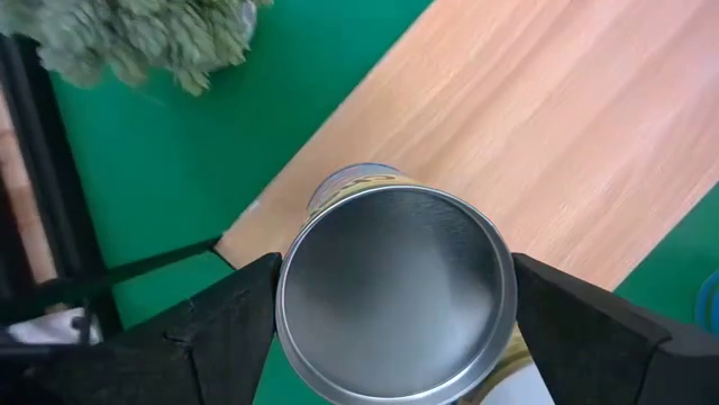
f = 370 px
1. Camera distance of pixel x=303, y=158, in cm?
21.6 cm
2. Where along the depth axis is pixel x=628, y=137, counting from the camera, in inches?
8.4 in
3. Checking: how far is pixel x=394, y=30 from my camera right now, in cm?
25.4 cm
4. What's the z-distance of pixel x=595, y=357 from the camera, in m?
0.070 m
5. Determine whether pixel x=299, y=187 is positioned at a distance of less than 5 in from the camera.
No
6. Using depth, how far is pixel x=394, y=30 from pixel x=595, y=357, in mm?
239 mm
